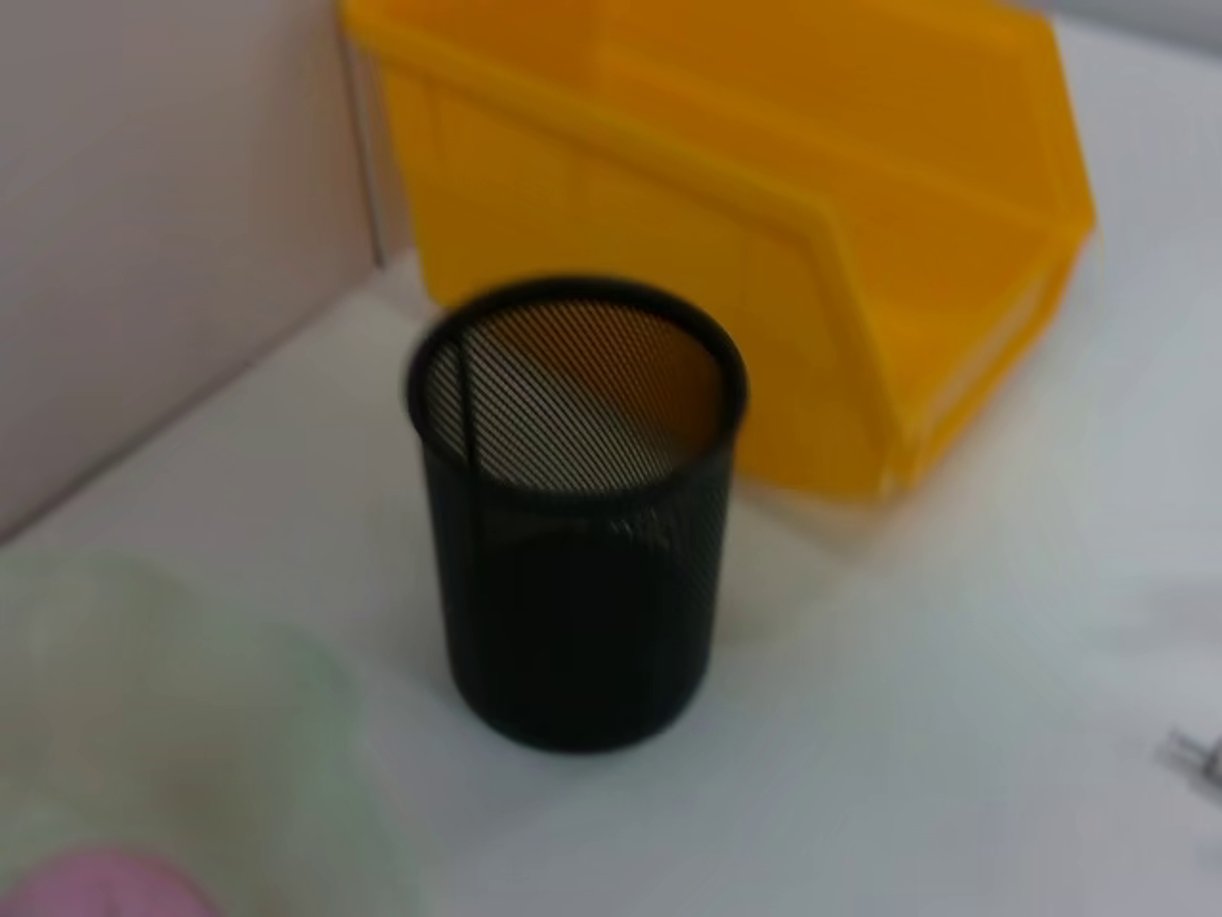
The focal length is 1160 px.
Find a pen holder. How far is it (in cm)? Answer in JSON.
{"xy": [571, 516], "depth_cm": 25.2}
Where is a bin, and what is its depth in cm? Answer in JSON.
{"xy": [764, 230], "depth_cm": 31.7}
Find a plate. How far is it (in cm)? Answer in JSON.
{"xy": [170, 709], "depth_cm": 29.5}
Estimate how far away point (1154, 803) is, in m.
0.313
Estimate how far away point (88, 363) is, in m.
0.376
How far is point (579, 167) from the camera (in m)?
0.349
